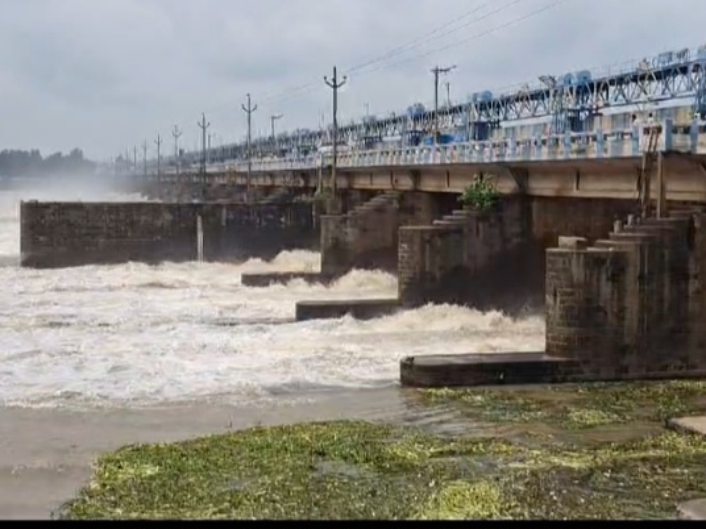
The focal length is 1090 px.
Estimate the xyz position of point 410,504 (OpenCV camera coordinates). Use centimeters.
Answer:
(72, 302, 1373)

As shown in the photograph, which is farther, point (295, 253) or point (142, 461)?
point (295, 253)

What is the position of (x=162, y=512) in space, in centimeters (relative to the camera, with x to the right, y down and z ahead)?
(-231, 302, 1325)

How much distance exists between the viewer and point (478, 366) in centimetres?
2340

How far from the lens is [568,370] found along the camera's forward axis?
79.0 ft

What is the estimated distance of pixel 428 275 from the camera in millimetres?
36995

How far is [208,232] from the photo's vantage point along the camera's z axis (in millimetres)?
59302

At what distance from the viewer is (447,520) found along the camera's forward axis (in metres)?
12.6

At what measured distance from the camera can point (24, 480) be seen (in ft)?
51.1

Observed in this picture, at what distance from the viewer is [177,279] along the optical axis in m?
51.1

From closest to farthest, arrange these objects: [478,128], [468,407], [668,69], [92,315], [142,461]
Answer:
[142,461] → [468,407] → [92,315] → [668,69] → [478,128]

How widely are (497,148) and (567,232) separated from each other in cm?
403

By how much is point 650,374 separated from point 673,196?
18.7 feet

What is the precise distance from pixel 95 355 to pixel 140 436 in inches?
368

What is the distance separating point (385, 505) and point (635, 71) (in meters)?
45.5

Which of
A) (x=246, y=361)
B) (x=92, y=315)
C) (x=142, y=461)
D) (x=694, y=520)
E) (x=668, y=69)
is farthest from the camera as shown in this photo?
(x=668, y=69)

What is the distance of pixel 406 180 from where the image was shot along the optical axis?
52965 millimetres

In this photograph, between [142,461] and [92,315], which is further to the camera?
[92,315]

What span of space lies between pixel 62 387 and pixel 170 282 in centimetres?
2686

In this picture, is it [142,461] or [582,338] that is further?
[582,338]

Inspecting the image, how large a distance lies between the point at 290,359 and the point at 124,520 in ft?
47.0

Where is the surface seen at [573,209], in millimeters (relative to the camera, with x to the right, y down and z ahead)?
(7721, -1913, 38326)

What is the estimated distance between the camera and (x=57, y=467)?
16395 mm
